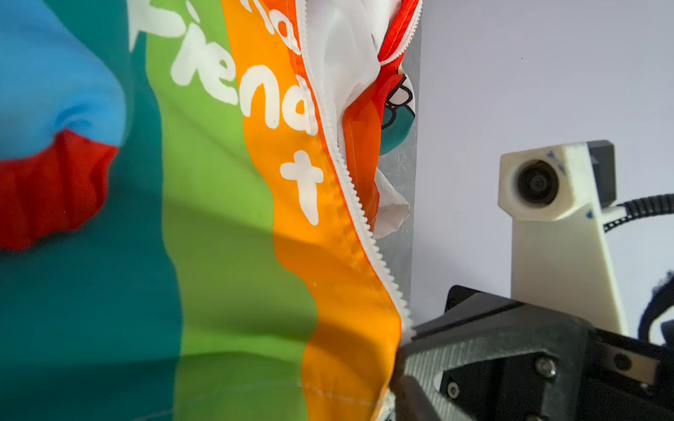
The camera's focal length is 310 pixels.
i need the depth for pixel (415, 244) That's 65.7cm.
i need the depth for pixel (103, 6) That's 8.1cm.
i need the depth for pixel (418, 248) That's 65.5cm.
i need the depth for pixel (482, 318) That's 12.8cm.
i need the depth for pixel (415, 81) That's 61.5cm.
i need the depth for pixel (305, 84) That's 15.4cm.
